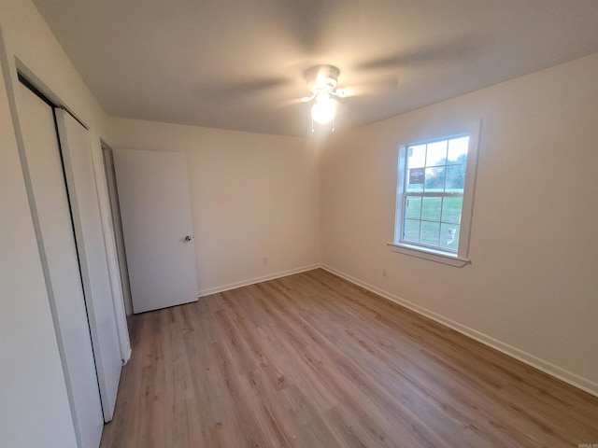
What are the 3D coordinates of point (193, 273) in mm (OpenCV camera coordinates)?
(-1417, 674, 3100)

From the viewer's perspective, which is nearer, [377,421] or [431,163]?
[377,421]

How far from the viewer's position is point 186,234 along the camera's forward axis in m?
3.01

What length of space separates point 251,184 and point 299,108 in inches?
55.5

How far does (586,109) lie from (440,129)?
96 centimetres

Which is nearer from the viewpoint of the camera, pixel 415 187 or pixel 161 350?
pixel 161 350

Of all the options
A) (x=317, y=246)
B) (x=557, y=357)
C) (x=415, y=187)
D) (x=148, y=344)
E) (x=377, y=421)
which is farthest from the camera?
(x=317, y=246)

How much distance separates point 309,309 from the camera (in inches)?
113

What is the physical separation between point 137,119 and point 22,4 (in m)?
1.99

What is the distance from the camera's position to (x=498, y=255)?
205 centimetres

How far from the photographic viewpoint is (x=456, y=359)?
1990mm

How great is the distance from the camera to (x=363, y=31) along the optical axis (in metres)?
1.27

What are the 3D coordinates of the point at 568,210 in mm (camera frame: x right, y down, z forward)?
(1976, -99, 1686)

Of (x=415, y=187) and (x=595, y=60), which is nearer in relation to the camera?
(x=595, y=60)

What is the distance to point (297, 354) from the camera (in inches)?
83.1

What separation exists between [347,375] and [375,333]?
25.8 inches

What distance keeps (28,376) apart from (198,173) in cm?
270

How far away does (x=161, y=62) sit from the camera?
5.00ft

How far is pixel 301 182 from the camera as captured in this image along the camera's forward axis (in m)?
3.96

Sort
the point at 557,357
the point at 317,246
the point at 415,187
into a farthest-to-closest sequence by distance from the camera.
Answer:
the point at 317,246 → the point at 415,187 → the point at 557,357

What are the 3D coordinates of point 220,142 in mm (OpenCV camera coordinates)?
(-1085, -1137, 3197)

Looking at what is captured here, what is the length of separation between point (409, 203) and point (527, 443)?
2.14 meters

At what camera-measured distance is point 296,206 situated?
3.98m
